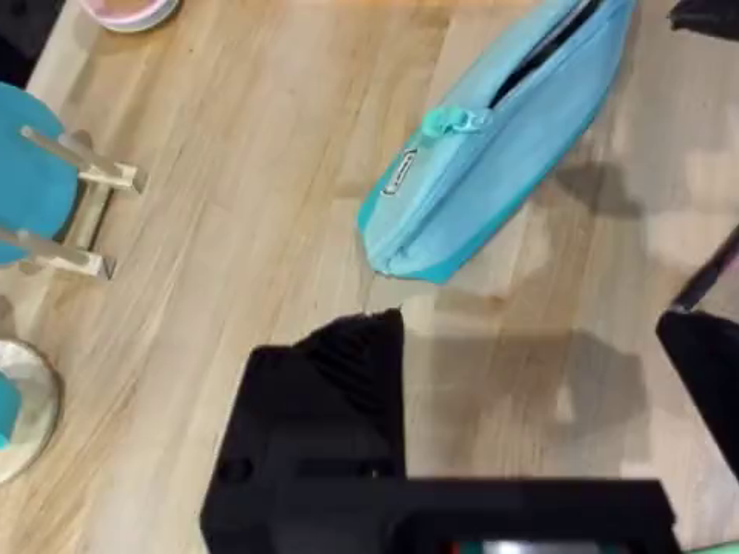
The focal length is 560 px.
At what distance from the camera does the stand at (x=80, y=257) appear? Answer in cm. Tell me briefly.
Answer:
Close to 39.7 cm.
Work out how far the bag at (x=494, y=139) is from the camera's viewpoint. Answer in cm. Tell me briefly.
Answer:
31.6 cm.
Find the distance between the spot at (x=344, y=290) and the camera. Answer in cm. Tell me briefly.
Answer:
I'd estimate 38.7 cm.
need distance the bag at (x=494, y=139) to the stand at (x=80, y=257)
Answer in cm. Tell me briefly.
Answer:
Best guess: 28.7 cm.
